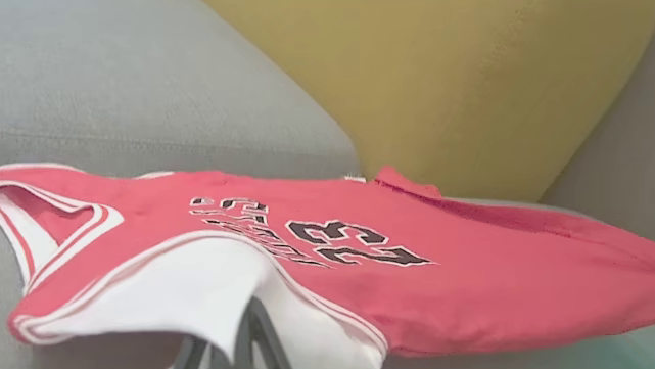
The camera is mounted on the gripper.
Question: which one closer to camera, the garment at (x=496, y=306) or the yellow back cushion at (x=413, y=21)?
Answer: garment

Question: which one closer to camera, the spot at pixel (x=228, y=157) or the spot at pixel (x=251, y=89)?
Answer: spot at pixel (x=228, y=157)

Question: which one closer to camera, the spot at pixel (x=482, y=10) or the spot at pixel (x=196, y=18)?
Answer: spot at pixel (x=482, y=10)

